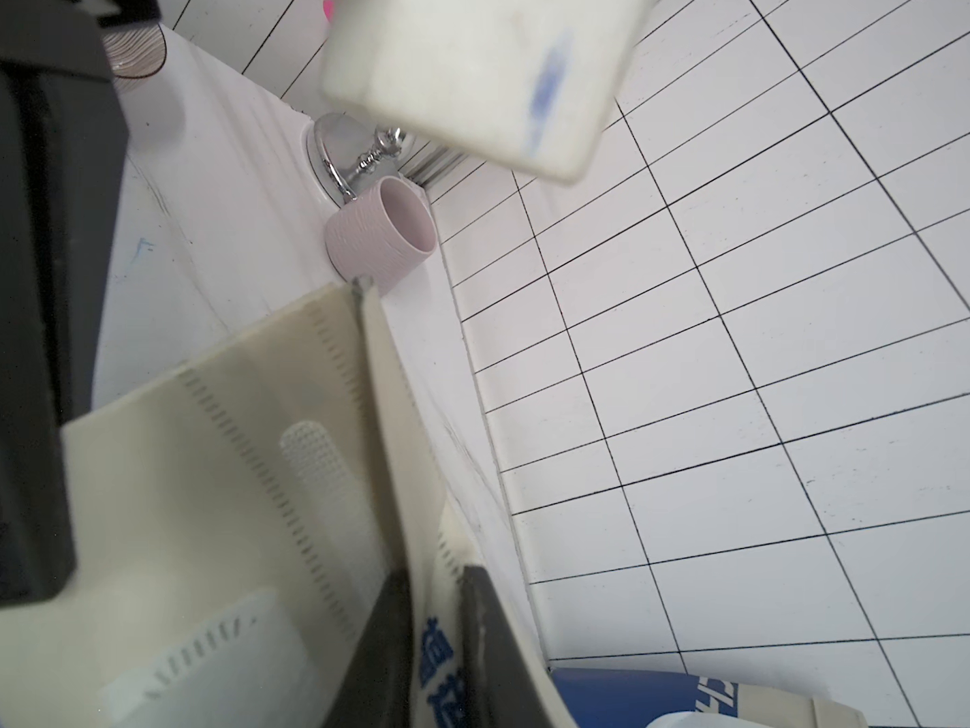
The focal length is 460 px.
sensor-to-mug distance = 46.3 cm
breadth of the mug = 9.0 cm
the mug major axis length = 12.7 cm
